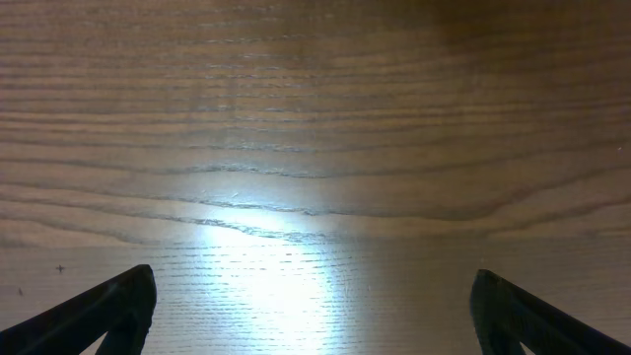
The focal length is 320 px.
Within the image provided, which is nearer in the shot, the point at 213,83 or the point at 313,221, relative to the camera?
the point at 213,83

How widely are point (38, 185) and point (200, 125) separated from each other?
117mm

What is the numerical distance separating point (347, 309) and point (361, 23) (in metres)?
0.19

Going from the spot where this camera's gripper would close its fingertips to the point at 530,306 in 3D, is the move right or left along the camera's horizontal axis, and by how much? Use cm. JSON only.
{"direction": "right", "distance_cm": 5.0}

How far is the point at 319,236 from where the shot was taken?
0.22 metres

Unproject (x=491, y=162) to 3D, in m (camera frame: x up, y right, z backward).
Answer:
(0.009, 0.115, -0.204)

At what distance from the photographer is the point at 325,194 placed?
0.691 ft

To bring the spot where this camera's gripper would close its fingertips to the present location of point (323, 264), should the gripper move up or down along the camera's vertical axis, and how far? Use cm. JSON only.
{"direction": "down", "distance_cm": 2.8}

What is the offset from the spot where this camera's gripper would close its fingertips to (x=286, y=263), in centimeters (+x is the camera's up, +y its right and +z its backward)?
(-2.7, -1.8, -13.1)

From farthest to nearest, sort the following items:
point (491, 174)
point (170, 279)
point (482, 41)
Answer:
point (170, 279) → point (491, 174) → point (482, 41)

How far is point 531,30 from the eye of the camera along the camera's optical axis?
18.2 centimetres

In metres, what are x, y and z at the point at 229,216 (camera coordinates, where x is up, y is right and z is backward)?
(-0.027, -0.056, -0.215)

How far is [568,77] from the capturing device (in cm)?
18.9

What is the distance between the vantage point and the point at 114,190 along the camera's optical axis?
0.686 feet

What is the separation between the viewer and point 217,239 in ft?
0.72

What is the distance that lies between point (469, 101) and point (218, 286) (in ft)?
0.69

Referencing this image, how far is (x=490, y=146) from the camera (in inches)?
7.93

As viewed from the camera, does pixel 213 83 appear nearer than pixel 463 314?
Yes

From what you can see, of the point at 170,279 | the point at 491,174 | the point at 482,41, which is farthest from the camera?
the point at 170,279

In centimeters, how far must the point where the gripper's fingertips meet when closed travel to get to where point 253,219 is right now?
12.7

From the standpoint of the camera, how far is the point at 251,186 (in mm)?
209

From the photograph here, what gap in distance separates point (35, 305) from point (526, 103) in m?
0.37

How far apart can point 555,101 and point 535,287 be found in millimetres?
134

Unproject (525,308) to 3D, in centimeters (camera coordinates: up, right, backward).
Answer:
(-3.0, 4.8, -7.2)

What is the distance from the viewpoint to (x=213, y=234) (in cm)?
21.9

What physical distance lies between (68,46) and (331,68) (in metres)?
0.15

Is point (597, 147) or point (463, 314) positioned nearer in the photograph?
point (597, 147)
